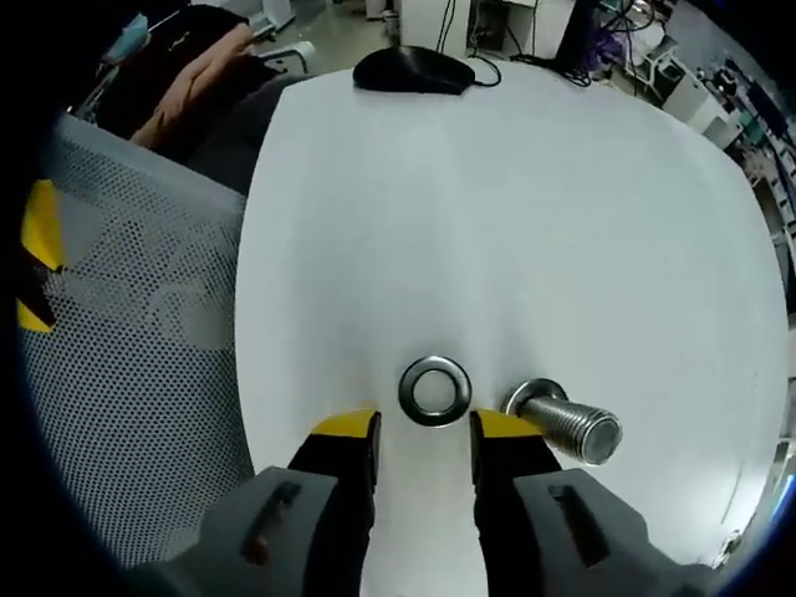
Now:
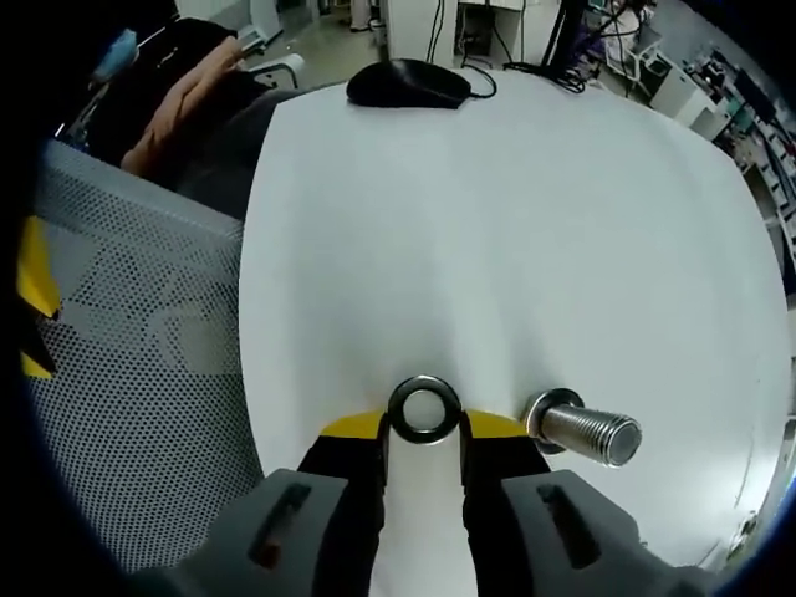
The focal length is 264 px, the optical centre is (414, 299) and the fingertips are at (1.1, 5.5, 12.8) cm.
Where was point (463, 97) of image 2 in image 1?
[466, 84]
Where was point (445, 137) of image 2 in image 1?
[449, 125]
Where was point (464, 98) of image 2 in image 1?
[467, 86]
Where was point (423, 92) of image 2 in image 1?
[427, 78]
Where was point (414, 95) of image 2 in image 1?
[418, 80]
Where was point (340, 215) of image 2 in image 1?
[342, 194]
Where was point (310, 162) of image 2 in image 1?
[315, 142]
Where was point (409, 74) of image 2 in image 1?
[415, 60]
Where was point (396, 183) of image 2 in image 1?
[397, 165]
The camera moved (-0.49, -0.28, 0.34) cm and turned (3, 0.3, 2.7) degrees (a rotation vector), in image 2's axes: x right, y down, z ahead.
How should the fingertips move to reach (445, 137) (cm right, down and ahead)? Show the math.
Same point in image 1: (449, 125)
Lens distortion: too large to triangulate
Depth by eye ≈ 17.5 cm
Right of the camera ≈ 2.4 cm
Down from the camera ≈ -12.5 cm
From the fingertips = (right, down, depth) - fingertips = (2.4, -12.5, 17.5) - (1.1, 5.5, 12.8) = (1.3, -18.0, 4.7) cm
Would the fingertips close on that exact spot? no
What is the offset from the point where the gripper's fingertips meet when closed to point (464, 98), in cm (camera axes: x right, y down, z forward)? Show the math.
Same point in image 1: (467, 86)
Lens distortion: too large to triangulate
Depth by eye ≈ 17.9 cm
Right of the camera ≈ 4.4 cm
Down from the camera ≈ -17.6 cm
From the fingertips = (right, down, depth) - fingertips = (4.4, -17.6, 17.9) - (1.1, 5.5, 12.8) = (3.3, -23.1, 5.1) cm
Would the fingertips close on that exact spot? no
